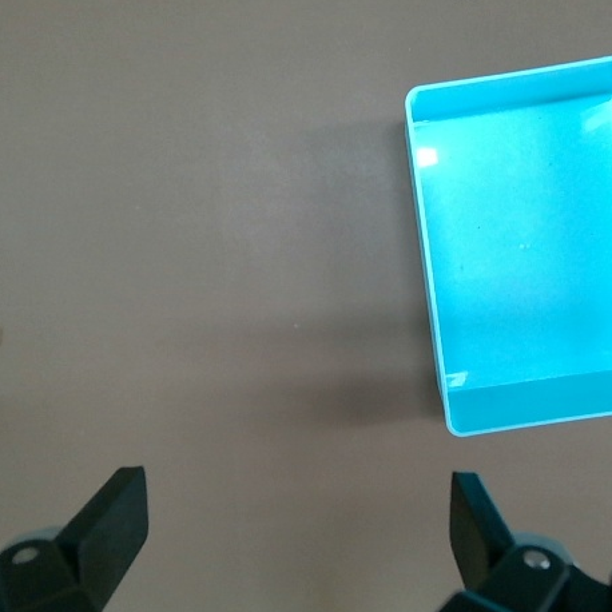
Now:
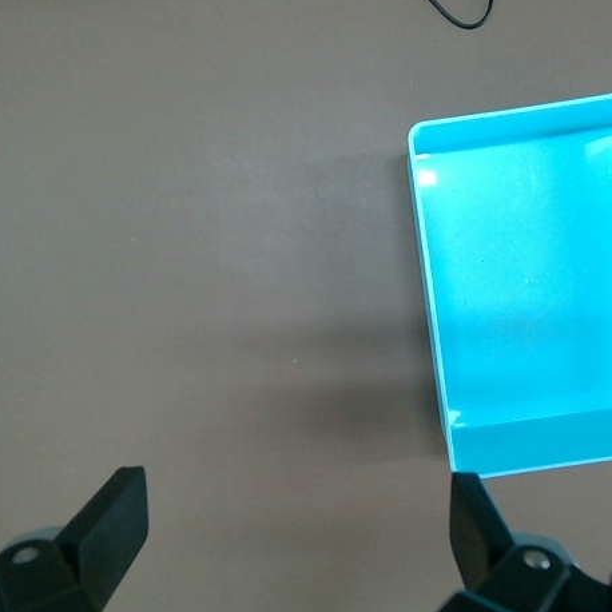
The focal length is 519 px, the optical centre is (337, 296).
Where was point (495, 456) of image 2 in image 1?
[490, 414]
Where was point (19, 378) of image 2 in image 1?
[28, 344]
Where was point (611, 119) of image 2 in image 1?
[606, 85]
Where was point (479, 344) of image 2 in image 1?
[475, 308]
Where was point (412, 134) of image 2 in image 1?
[409, 99]
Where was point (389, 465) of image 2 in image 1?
[388, 427]
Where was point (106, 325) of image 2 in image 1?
[111, 292]
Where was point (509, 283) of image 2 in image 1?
[505, 249]
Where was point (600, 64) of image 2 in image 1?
[596, 31]
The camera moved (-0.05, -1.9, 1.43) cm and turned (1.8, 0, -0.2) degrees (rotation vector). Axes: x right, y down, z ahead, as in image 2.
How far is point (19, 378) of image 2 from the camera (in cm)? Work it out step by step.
Same point in image 1: (28, 344)
Lens distortion: small
Corrected for the turn = (28, 344) rotated by (-1.8, 0, 0.2) degrees = (27, 359)
Shift in y = 359 − 378 = -19 px
Pixels from centre = 359 − 296 = 63 px
Depth = (focal length × move down − pixels from centre × move ahead) / shift = (519 × (-1.9) − 63 × 1.43) / (-19) = (-986.1 − 90.09) / (-19) = -1076.19 / (-19) = 56.6 cm
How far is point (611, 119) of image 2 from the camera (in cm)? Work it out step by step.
Same point in image 1: (606, 85)
Lens distortion: small
Corrected for the turn = (606, 85) rotated by (-1.8, 0, 0.2) degrees = (603, 105)
Shift in y = 105 − 119 = -14 px
Pixels from centre = 105 − 296 = -191 px
Depth = (focal length × move down − pixels from centre × move ahead) / shift = (519 × (-1.9) − (-191) × 1.43) / (-14) = (-986.1 − (-273.13)) / (-14) = -712.97 / (-14) = 50.9 cm
